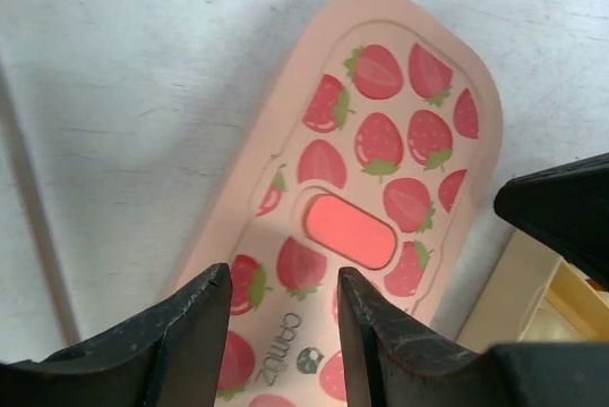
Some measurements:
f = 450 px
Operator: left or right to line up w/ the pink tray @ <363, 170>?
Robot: right
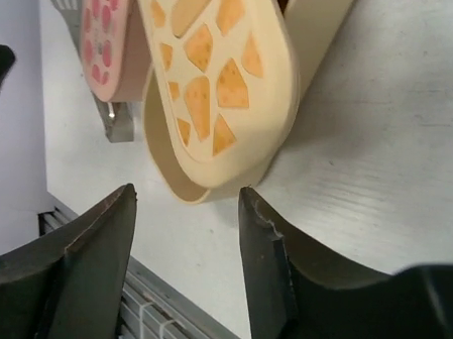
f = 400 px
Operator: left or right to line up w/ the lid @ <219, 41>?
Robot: right
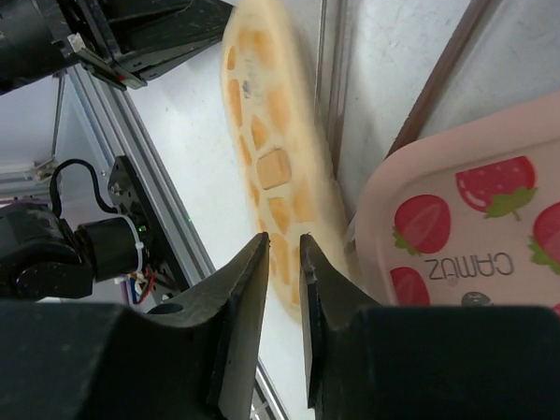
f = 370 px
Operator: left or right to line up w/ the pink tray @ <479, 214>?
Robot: right
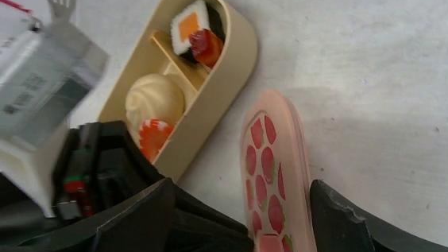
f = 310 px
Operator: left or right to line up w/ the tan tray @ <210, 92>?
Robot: left
